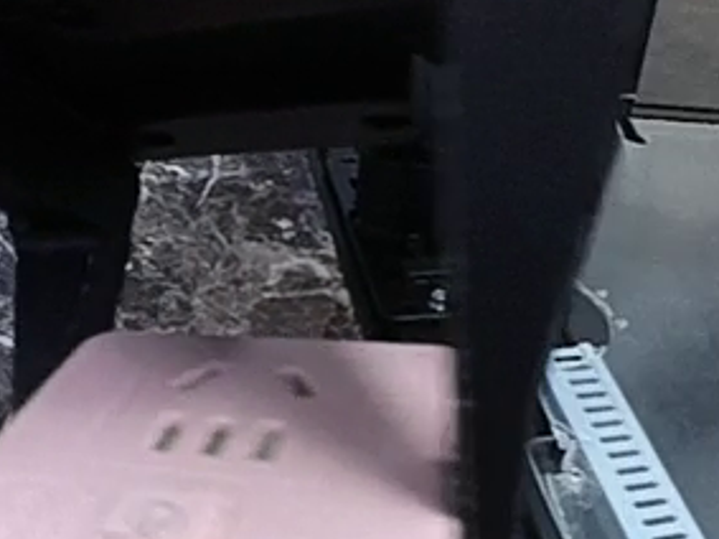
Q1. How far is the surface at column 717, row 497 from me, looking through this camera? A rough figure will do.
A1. 39 cm

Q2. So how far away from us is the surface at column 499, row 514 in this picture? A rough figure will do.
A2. 9 cm

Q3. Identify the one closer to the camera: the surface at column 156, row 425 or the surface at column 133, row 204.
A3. the surface at column 156, row 425

